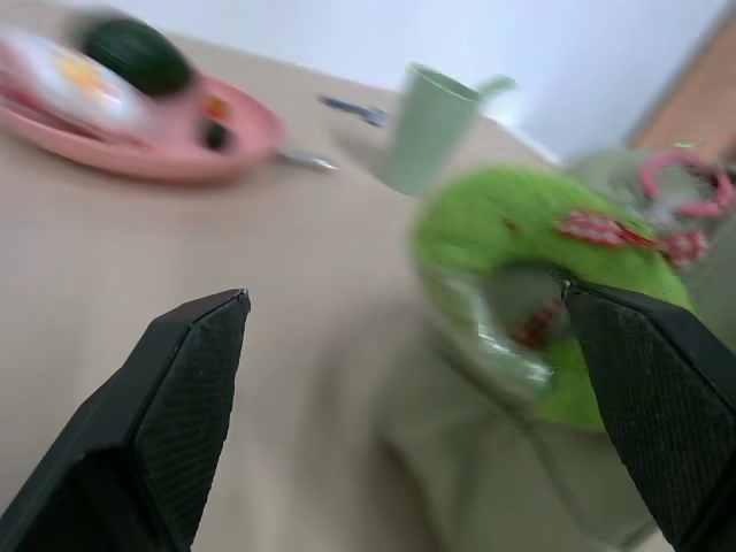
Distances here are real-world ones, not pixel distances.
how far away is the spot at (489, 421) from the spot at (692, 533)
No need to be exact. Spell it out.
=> Eight centimetres
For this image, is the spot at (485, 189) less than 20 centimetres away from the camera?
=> Yes
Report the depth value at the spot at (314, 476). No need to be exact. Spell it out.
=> Nineteen centimetres
